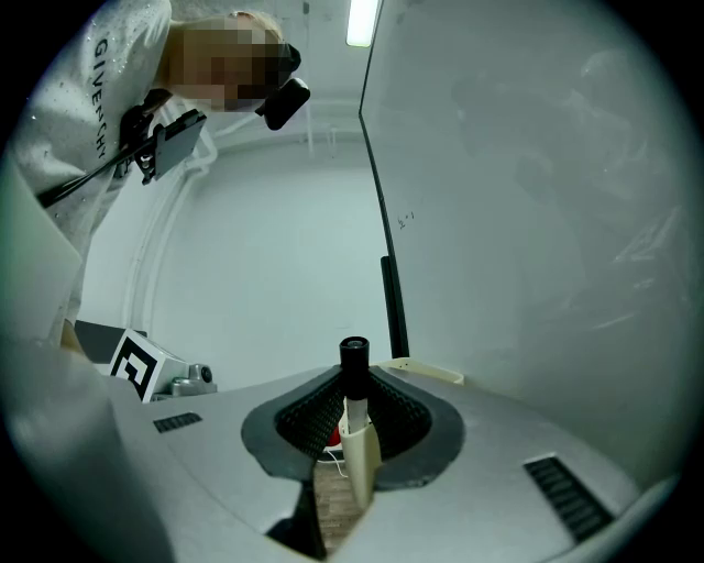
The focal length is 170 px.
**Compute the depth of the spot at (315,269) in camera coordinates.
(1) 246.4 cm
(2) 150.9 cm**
2

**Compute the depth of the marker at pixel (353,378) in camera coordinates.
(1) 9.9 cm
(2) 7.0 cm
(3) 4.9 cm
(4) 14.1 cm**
1

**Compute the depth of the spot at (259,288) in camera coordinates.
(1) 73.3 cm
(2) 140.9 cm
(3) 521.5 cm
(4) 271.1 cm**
2

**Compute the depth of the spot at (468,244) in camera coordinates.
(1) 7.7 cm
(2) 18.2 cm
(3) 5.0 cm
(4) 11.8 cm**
4

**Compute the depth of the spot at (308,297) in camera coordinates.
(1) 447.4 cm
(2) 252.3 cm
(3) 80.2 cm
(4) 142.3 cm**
4

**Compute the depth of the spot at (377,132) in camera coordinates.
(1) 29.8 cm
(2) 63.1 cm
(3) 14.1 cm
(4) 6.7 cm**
1

